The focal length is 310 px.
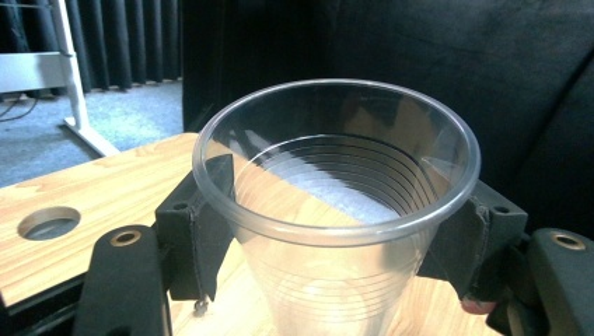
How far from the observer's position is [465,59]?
2.962 feet

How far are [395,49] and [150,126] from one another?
138.5 cm

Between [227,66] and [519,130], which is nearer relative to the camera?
[519,130]

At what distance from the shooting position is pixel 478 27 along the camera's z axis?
2.836 feet

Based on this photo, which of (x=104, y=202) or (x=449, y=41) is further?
(x=449, y=41)

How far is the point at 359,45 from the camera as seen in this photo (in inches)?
42.75

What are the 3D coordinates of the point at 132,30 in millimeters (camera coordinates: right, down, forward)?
(-1080, -908, 1980)

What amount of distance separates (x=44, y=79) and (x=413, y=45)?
5.086ft

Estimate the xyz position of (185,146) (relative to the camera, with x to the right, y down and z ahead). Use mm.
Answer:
(-175, -35, 477)

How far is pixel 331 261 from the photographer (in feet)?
0.215

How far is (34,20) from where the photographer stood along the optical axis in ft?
5.055

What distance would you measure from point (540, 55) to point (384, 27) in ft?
1.465

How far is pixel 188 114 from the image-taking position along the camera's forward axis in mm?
1412

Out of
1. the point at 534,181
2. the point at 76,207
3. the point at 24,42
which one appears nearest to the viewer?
the point at 76,207

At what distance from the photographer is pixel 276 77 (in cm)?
135.5

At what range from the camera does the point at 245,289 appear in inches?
11.13

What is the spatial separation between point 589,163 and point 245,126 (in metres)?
1.019
